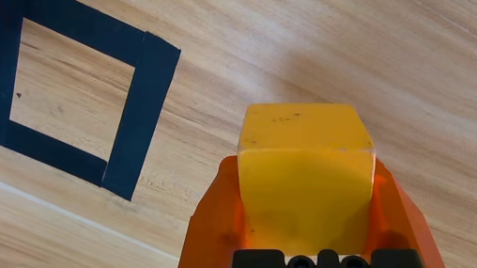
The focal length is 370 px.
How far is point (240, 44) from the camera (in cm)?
18.5
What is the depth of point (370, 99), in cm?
19.0
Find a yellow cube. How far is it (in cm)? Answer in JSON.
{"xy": [306, 154], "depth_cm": 11.3}
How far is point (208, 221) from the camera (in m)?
0.106
